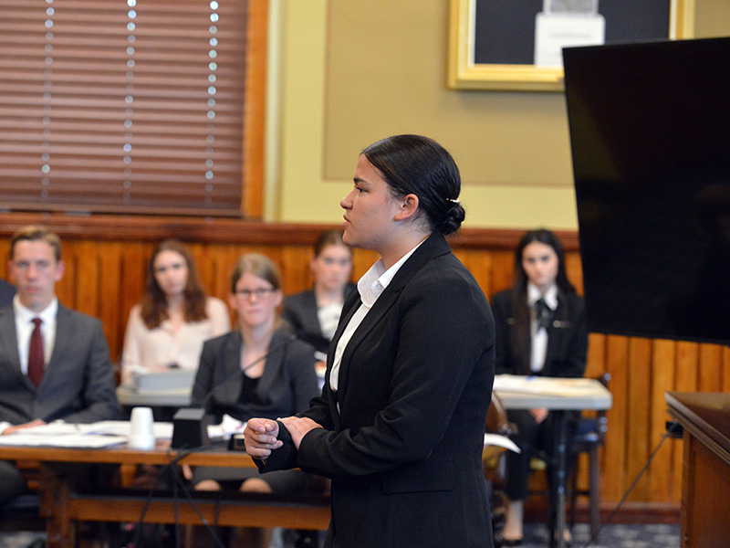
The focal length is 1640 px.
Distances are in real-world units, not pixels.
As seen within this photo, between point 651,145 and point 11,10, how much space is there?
20.9 ft

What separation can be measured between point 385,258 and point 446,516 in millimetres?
585

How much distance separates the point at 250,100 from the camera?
31.9ft

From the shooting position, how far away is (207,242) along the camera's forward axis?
955 centimetres

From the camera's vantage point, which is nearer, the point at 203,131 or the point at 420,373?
the point at 420,373

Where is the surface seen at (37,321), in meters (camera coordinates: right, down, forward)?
(-1.47, 0.22, 7.38)

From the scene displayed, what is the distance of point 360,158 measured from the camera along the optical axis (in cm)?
338

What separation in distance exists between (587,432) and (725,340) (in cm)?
480

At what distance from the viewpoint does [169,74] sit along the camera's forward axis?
9.79 metres

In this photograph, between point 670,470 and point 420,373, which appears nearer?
point 420,373

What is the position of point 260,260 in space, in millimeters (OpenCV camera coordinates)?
(-455, -58, 7164)

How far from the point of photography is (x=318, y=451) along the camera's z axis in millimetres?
3244

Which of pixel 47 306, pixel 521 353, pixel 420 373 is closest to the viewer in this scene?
pixel 420 373

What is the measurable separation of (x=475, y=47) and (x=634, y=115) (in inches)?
209

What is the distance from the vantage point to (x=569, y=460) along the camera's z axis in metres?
8.71

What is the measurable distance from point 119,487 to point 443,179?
10.3 ft

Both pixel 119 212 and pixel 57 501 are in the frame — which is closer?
pixel 57 501

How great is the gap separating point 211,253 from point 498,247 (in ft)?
5.47

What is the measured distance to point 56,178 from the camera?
32.2 feet

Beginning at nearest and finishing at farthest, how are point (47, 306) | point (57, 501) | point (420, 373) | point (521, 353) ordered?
point (420, 373) → point (57, 501) → point (47, 306) → point (521, 353)

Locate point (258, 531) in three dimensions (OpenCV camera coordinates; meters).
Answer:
(-0.41, 1.00, 6.37)

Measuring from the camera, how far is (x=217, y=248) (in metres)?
9.55

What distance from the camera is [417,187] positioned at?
10.7ft
